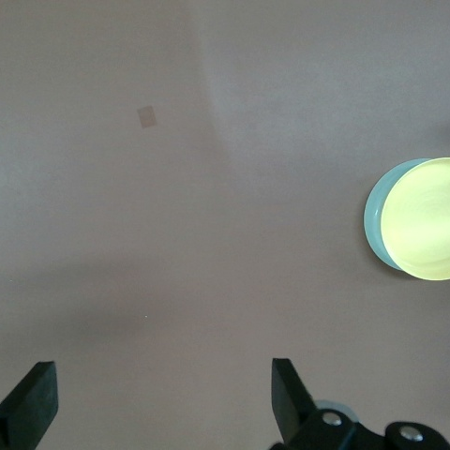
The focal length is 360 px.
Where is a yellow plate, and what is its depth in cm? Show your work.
Pixel: (434, 208)
Edges: (433, 159), (433, 279)
Span in pixels = 279 - 159 = 120 px
True span ≈ 18.5 cm
Depth = focal length × true span / span in pixels = 360 × 18.5 / 120 = 55.5 cm
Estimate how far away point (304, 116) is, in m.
0.554
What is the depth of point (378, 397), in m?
0.617
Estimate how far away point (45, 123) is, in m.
0.557
